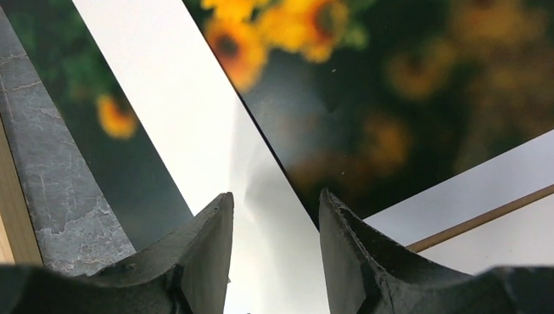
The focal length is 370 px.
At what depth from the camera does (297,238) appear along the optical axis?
0.160 meters

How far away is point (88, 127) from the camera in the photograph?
0.618 ft

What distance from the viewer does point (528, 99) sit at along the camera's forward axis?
0.124 meters

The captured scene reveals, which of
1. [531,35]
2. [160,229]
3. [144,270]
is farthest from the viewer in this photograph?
[160,229]

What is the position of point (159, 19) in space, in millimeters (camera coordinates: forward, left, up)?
(167, 53, 62)

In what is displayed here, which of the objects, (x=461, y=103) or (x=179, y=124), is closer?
(x=461, y=103)

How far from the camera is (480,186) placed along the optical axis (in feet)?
0.437

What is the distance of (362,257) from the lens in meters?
0.081

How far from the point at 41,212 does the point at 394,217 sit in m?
0.196

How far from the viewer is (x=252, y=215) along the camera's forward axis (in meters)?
0.165

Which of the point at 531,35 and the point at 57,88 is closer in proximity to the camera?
the point at 531,35

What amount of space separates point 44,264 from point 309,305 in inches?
6.39

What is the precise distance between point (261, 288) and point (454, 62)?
0.408 ft

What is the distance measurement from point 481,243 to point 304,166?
0.073 metres

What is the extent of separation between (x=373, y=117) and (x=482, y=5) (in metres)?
0.052

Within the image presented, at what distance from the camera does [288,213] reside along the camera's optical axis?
16.0 centimetres

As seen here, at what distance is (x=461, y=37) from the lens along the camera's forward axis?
128mm

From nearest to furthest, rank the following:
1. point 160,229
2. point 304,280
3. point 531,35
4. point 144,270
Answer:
point 144,270
point 531,35
point 304,280
point 160,229

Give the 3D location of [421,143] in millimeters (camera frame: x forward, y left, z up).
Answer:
(138, -54, 5)

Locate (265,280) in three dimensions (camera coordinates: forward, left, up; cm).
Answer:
(16.8, 0.5, -5.7)

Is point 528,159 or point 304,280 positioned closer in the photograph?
point 528,159

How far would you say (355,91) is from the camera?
0.143 meters

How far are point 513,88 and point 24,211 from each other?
9.90 inches
